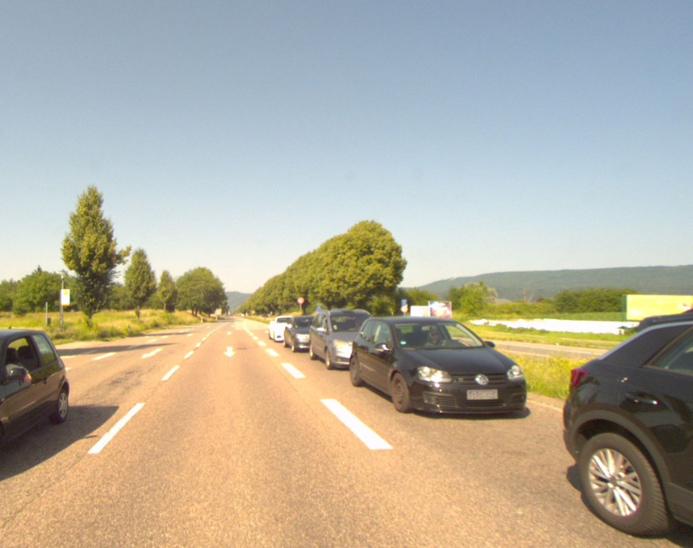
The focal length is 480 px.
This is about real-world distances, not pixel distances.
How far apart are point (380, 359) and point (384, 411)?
896 millimetres

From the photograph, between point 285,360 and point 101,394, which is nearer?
point 101,394

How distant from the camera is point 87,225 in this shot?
32.5 meters

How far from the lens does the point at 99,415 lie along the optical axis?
7.14 metres

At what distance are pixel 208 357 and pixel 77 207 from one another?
2277 cm

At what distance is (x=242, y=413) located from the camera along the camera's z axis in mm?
7611

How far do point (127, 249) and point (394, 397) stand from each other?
3126 cm

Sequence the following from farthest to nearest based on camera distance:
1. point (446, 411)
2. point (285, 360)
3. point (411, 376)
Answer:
point (285, 360) > point (411, 376) > point (446, 411)

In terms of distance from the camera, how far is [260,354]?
18204 millimetres

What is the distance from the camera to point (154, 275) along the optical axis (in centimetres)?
5335

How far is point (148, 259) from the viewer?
53.5m

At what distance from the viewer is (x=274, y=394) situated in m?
9.66

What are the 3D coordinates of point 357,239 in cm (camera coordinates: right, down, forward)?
(105, -538, 7918)

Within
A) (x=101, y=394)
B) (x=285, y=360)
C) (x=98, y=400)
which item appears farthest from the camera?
(x=285, y=360)

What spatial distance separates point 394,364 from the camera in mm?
7791

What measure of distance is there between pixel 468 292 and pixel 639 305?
171 feet

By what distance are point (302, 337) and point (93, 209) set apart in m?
24.3

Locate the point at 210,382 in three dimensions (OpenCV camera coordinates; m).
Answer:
(-3.27, 2.60, 10.91)

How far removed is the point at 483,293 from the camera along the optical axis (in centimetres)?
8679

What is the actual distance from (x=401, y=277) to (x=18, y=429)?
3060 inches

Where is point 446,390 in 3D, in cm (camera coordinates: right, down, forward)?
(131, 163, 706)

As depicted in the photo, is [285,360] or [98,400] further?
[285,360]

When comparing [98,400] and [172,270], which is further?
[172,270]
